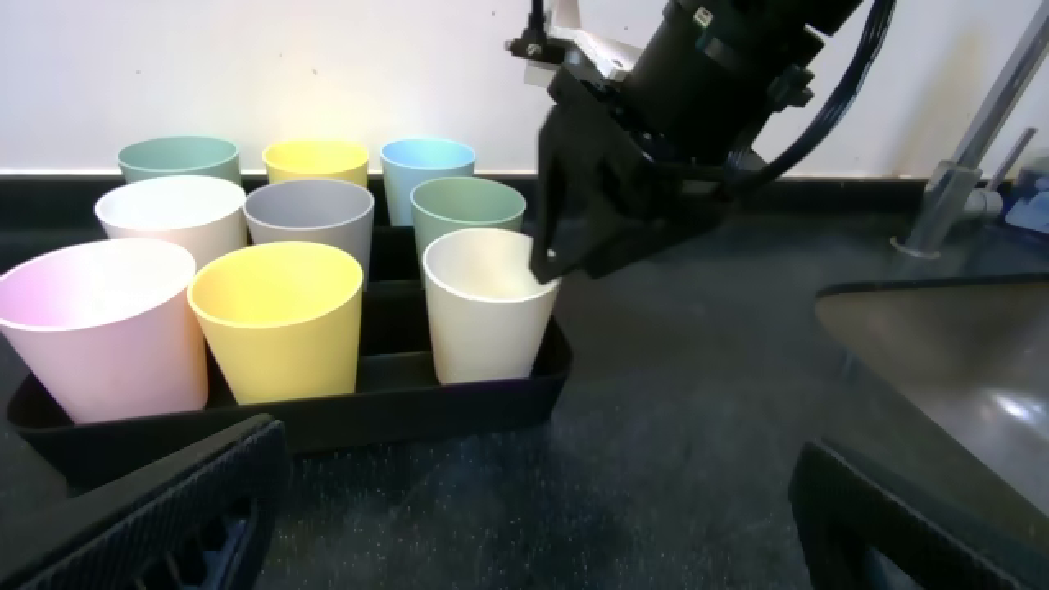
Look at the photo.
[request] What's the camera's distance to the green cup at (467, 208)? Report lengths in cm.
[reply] approximately 38.6 cm
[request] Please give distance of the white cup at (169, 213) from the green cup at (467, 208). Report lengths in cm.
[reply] approximately 18.9 cm
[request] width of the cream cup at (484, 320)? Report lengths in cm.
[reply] approximately 6.9 cm
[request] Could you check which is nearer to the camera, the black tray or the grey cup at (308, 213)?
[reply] the black tray
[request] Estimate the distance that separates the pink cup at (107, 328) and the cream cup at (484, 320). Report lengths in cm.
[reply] approximately 15.8 cm
